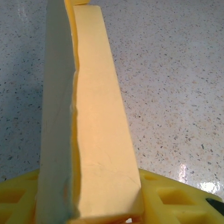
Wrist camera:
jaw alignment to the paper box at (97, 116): right by 0.3 centimeters / up by 3.5 centimeters
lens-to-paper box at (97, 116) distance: 7.9 centimeters
